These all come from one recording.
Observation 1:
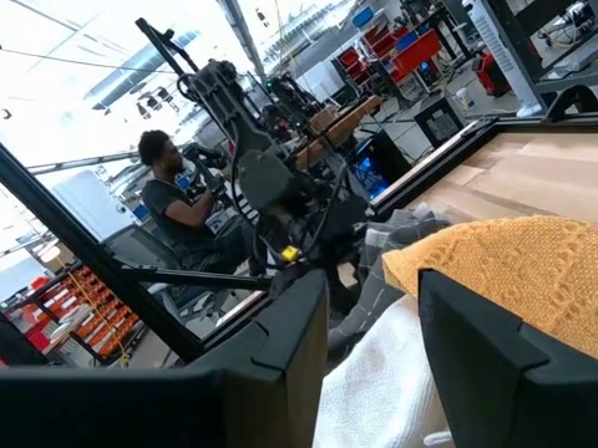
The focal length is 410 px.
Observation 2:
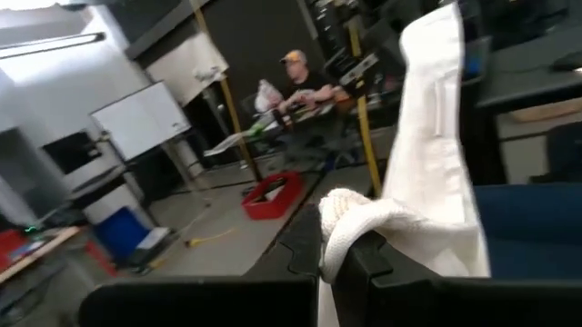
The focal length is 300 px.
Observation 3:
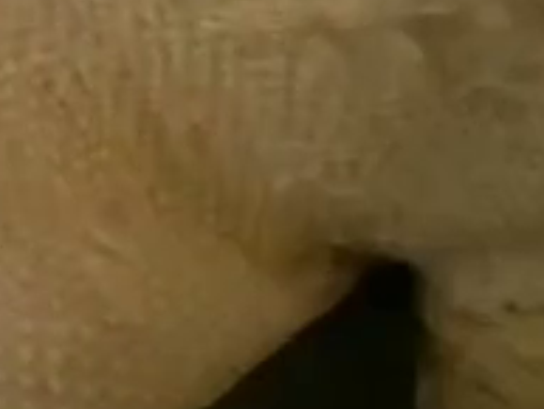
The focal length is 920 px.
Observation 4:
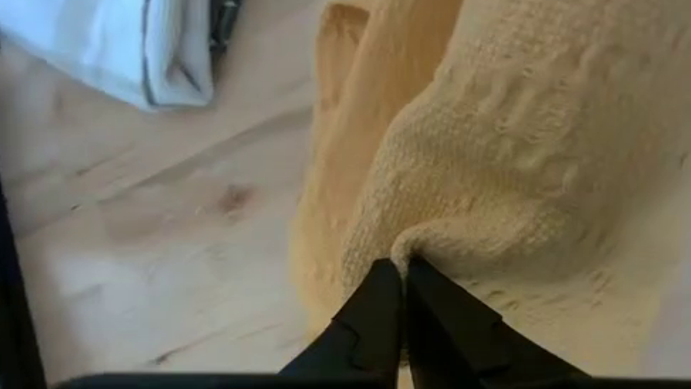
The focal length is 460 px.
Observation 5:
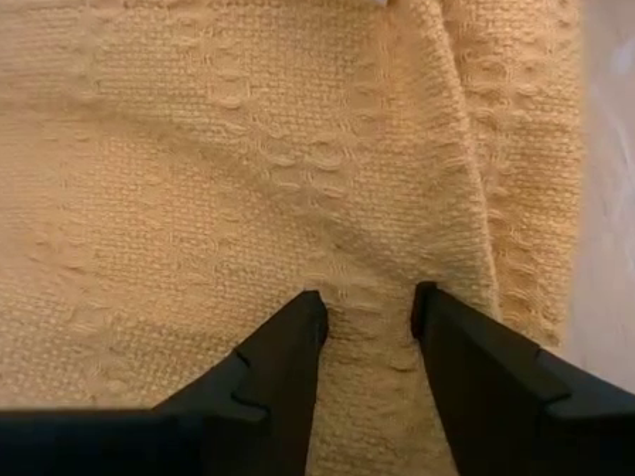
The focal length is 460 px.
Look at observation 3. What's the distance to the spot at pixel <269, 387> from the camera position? 7.5cm
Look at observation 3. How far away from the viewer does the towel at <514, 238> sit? 8.9cm
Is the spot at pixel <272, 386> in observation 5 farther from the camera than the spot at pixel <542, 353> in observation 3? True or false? false
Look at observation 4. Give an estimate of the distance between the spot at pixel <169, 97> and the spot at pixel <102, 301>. 12.3cm
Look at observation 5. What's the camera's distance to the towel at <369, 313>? 10.9cm
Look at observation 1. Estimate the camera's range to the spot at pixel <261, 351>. 6.3cm
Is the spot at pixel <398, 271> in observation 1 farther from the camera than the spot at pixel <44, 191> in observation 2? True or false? false
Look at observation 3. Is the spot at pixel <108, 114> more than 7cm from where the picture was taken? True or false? true
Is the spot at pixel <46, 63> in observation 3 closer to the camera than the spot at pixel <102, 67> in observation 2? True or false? true
